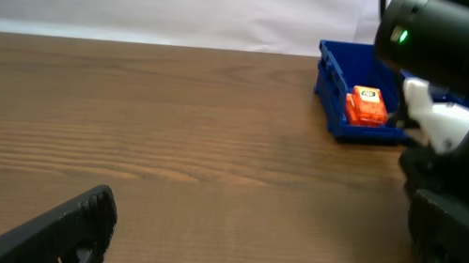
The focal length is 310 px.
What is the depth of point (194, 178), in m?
0.323
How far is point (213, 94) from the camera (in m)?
0.472
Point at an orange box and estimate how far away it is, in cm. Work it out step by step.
Position in the image: (371, 113)
Endpoints: (355, 109), (383, 102)
Apparent size = √((383 - 355)² + (109 - 102)²) = 29 px
True size ≈ 3.9 cm
Depth = focal length · true size / apparent size = 310 · 3.9 / 29 = 41.7 cm
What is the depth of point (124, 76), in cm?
49.4
